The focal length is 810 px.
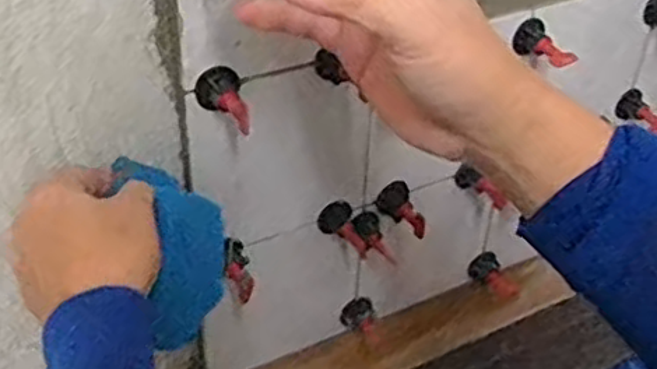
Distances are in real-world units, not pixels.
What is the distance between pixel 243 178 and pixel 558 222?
282 mm

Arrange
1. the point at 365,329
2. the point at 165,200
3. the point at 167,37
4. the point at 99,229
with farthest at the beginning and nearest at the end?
the point at 365,329 > the point at 167,37 > the point at 165,200 > the point at 99,229

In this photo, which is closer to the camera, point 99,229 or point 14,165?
point 99,229

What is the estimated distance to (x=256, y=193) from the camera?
24.67 inches

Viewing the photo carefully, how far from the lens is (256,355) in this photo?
71.6 cm

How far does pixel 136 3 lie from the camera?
1.669 feet

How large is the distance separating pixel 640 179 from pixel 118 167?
0.329 metres

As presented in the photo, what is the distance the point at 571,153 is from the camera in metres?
0.371

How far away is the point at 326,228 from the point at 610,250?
0.324 meters

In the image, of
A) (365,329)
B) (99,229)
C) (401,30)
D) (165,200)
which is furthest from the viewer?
(365,329)

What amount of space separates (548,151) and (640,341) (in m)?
0.105

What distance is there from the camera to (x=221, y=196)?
1.990 feet

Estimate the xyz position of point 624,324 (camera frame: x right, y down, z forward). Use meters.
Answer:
(0.143, 0.068, 0.393)

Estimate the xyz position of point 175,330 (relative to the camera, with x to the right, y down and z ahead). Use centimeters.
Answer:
(-8.5, 8.1, 45.2)

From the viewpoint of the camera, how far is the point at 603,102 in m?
0.808

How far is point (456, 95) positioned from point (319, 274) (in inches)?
15.09

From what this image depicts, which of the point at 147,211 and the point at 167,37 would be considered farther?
the point at 167,37

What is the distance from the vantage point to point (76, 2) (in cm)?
48.9

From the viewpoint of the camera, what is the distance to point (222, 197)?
612 millimetres

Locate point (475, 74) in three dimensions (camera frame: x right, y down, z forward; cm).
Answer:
(6.3, -4.7, 35.0)

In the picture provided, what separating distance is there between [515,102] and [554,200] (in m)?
0.056

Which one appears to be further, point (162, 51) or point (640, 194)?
point (162, 51)

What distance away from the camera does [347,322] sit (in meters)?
0.761
